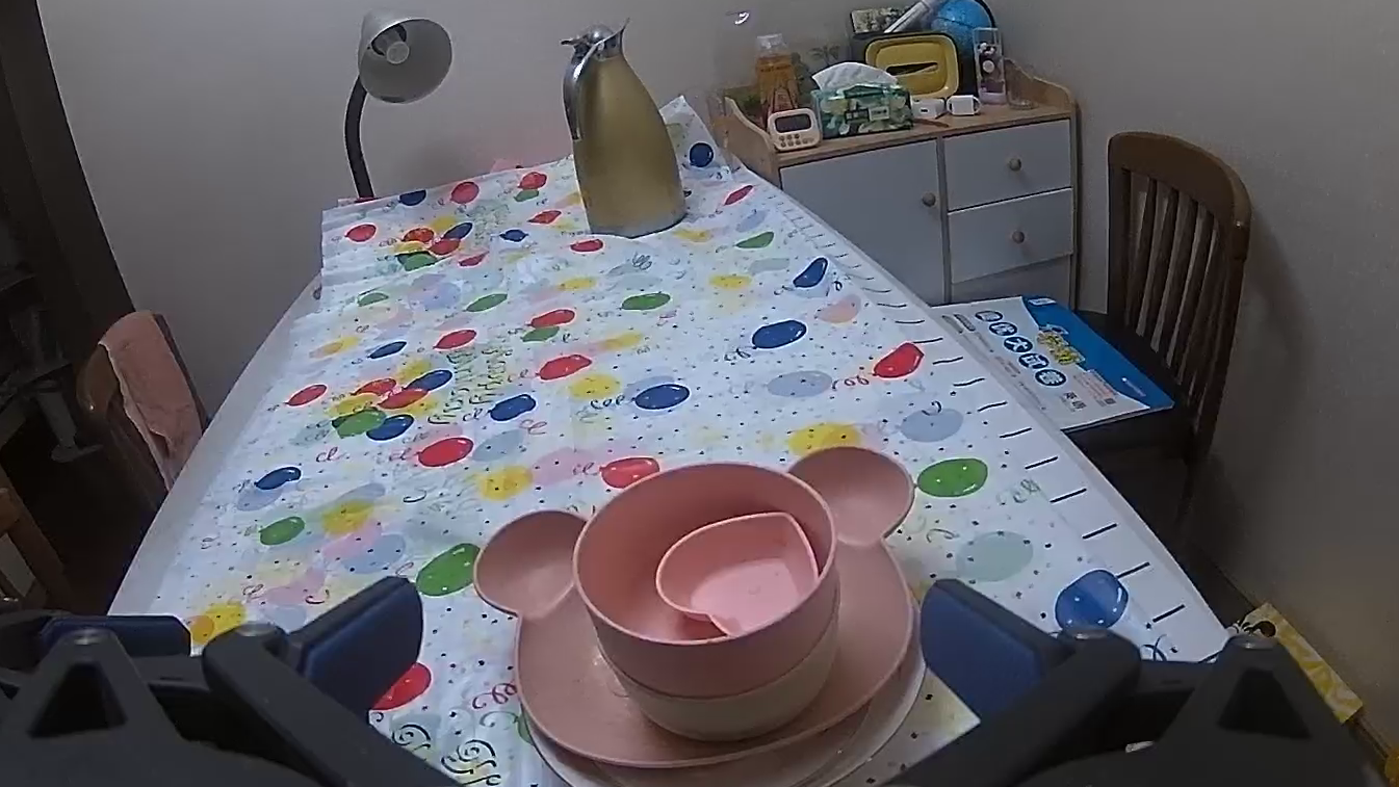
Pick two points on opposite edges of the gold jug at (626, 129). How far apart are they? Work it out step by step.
Real size ≈ 12.4 cm
Endpoints: (573, 142), (663, 121)
Apparent size = √((663 − 573)² + (142 − 121)²) = 92 px
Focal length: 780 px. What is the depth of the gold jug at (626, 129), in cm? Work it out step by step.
Distance = focal length × real size / apparent size = 780 × 12.4 / 92 = 105.1 cm
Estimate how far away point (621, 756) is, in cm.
32.5
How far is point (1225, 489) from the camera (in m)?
1.055
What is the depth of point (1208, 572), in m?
1.092
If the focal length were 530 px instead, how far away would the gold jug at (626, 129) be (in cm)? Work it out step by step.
Distance = focal length × real size / apparent size = 530 × 12.4 / 92 = 71.4 cm
